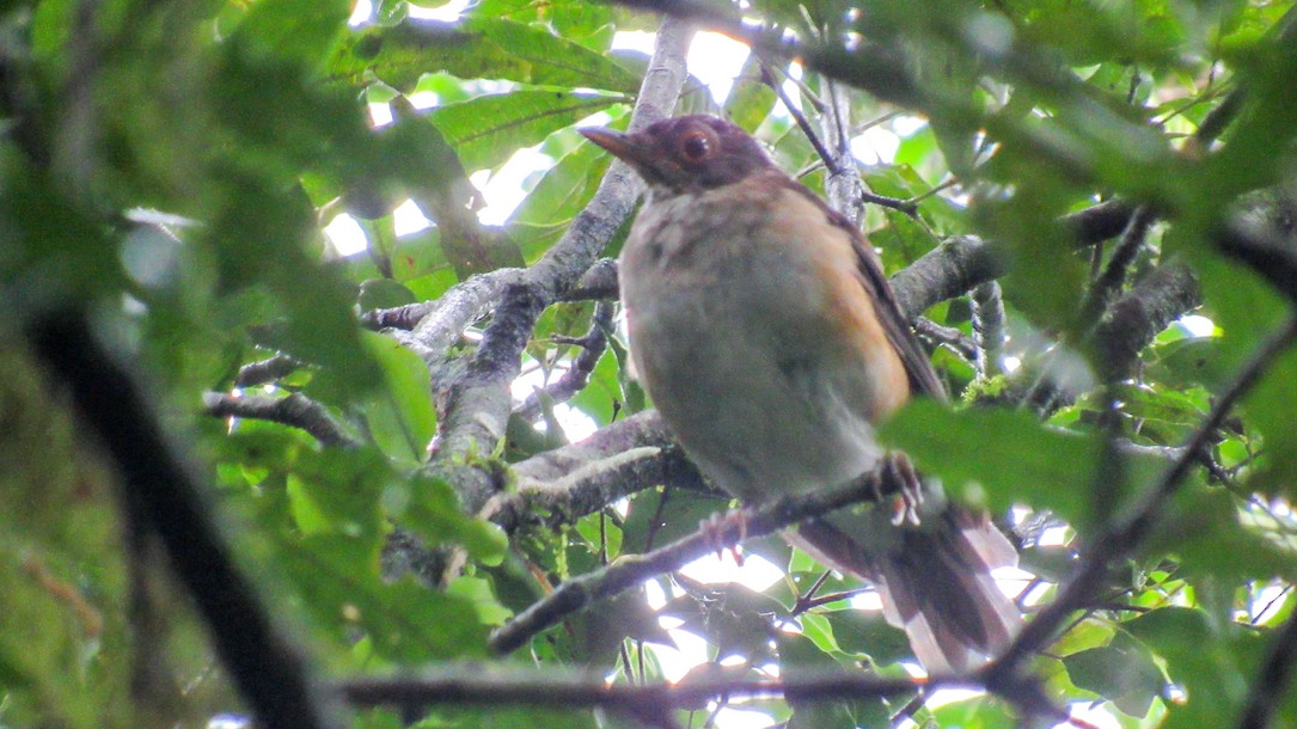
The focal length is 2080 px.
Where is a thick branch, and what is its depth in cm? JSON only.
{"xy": [573, 249], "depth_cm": 65.4}
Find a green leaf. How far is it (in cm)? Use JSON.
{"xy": [483, 55], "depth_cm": 71.3}
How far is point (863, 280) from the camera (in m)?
0.716
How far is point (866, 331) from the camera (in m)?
0.693
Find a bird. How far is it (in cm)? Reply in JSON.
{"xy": [795, 372], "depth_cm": 70.1}
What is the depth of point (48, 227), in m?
0.321
